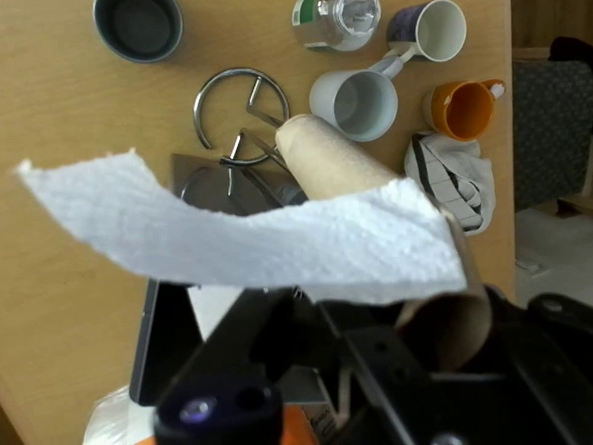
Estimate how far from the lens the point at (x=110, y=36) is.
52.8 cm
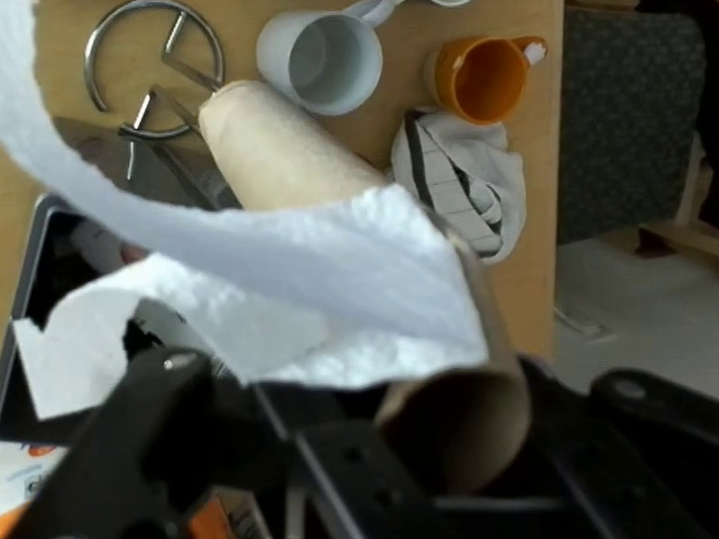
Estimate how far from the lens the point at (x=146, y=43) is.
68.0 cm
